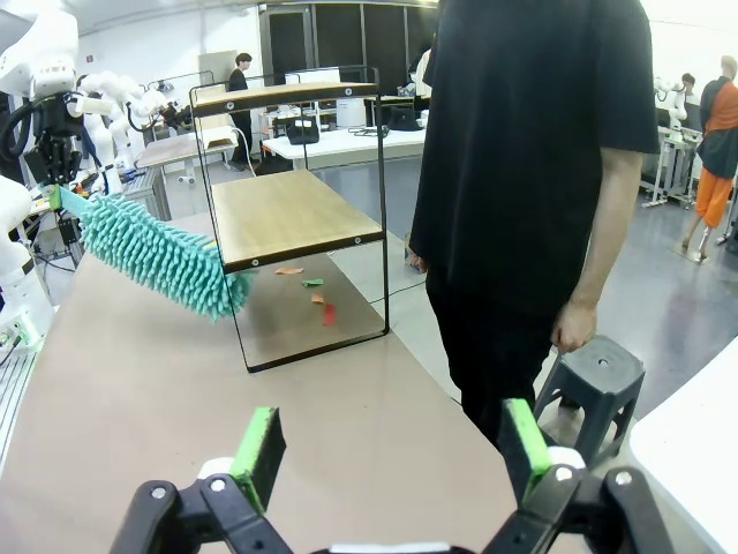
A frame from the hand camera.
If you stretched a string from point (660, 368) straight to point (188, 195), how long would it be? (in m) Tell me briefly.
roughly 4.01 metres
If you stretched a string from point (398, 34) straight to point (216, 197), how long would it be? (in m) Tell me briefly.
roughly 7.64 metres
If you stretched a string from point (687, 359) straight to point (337, 319), how long would it be? (in m) Tell me briefly.
roughly 1.95 metres
Can you tell if point (216, 197) is closer to the camera than point (188, 195)? Yes or no?
Yes.
Work out how much farther point (398, 34) lies from the camera than point (337, 319) does. (in m) Tell me briefly.
My estimate is 6.09 metres.
Find the distance between point (284, 347) and the camera. (in m) Tell me briefly.
Around 0.59 metres.
Can you tell if point (687, 359) is more than 4 metres away from the camera? Yes or no?
No.
Along the viewing direction, how far away is point (660, 368)? (in m) Tell me briefly.
Depth: 1.62 metres.
